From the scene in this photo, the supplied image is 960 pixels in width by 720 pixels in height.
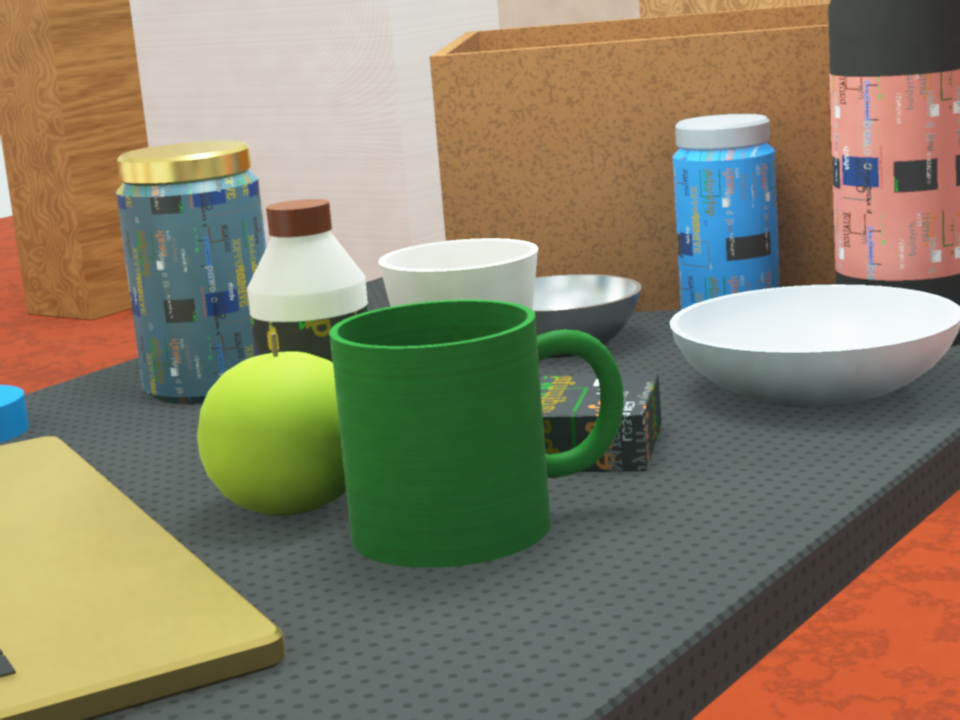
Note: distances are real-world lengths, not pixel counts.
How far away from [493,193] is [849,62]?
0.25 meters

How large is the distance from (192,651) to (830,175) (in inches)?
23.64

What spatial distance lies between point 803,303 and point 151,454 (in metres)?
0.36

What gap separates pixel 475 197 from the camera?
41.35 inches

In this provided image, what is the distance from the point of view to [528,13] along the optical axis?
19.880 ft

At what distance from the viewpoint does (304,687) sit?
1.826 feet

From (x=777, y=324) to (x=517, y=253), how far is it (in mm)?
149

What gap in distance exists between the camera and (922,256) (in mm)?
898

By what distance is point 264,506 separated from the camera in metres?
0.71

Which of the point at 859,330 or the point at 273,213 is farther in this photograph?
the point at 859,330

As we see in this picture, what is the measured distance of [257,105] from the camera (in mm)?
2525

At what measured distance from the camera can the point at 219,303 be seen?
2.986ft

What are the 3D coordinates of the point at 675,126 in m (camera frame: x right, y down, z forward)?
(0.117, -0.140, 0.996)

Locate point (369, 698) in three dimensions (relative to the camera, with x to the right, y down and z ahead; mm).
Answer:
(-36, 111, 544)

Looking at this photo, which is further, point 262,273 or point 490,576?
point 262,273

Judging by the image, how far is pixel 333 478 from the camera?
2.318 feet

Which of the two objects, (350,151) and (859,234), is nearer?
(859,234)
